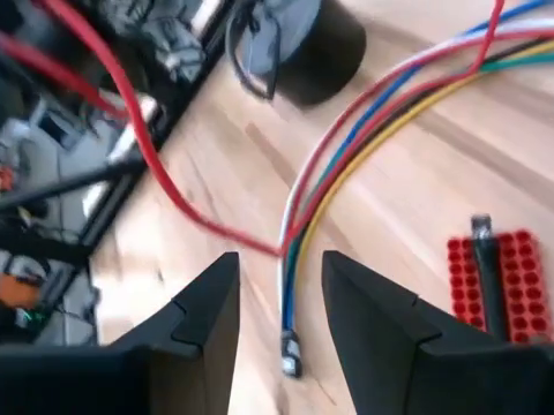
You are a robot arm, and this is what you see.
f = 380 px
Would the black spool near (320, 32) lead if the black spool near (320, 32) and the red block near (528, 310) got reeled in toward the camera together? No.
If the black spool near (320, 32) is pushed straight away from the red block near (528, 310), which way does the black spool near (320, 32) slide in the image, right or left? Left.
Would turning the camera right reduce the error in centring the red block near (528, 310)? Yes.
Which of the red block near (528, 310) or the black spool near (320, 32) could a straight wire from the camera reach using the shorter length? The red block.
